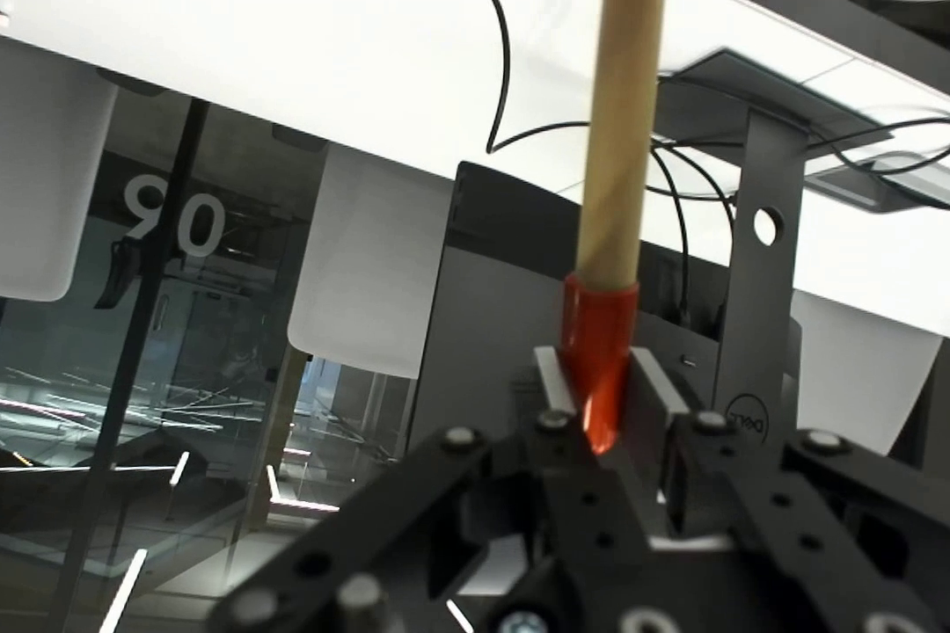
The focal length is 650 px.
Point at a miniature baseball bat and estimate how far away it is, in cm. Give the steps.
Location: (615, 202)
Edges: (579, 222), (640, 228)
Size in the image = sqrt((640 - 579)^2 + (228 - 222)^2) = 61 px
True size: about 1.5 cm
Depth = focal length * true size / size in the image = 650 * 1.5 / 61 = 16.0 cm
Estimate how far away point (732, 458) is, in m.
0.116
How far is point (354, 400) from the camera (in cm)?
532.6
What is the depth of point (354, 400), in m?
5.326
